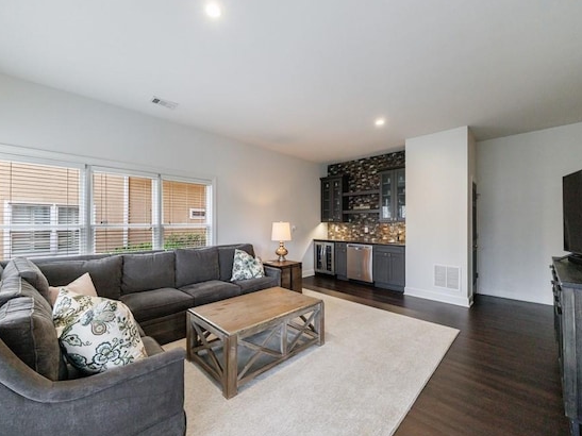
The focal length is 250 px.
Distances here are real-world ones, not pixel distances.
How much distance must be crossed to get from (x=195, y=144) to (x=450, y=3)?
135 inches

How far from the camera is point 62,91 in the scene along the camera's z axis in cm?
275

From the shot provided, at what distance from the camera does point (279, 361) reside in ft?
7.49

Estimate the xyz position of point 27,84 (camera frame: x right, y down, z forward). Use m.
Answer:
(-2.82, -1.42, 2.54)

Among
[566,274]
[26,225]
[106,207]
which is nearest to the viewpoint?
[566,274]

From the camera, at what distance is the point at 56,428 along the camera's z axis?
0.96 m

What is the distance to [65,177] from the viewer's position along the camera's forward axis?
9.23ft

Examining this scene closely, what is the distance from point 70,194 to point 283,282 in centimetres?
305

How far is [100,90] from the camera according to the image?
2762 millimetres

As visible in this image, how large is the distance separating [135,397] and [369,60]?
2924mm

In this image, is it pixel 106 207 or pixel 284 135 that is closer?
pixel 106 207

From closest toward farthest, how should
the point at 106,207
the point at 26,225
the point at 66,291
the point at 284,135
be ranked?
the point at 66,291 < the point at 26,225 < the point at 106,207 < the point at 284,135

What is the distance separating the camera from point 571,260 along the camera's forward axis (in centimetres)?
273

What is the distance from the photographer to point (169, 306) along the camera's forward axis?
8.66 ft

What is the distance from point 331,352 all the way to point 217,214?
8.97 ft

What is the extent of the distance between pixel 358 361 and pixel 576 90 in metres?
3.80

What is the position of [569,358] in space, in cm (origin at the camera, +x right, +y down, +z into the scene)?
(169, 86, 163)

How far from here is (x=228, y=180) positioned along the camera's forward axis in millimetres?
4373

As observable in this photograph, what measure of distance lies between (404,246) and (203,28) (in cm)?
446

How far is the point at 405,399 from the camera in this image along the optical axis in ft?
6.30

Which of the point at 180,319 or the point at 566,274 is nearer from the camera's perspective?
the point at 566,274

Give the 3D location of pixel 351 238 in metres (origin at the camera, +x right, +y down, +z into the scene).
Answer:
(1.45, 0.51, 6.23)
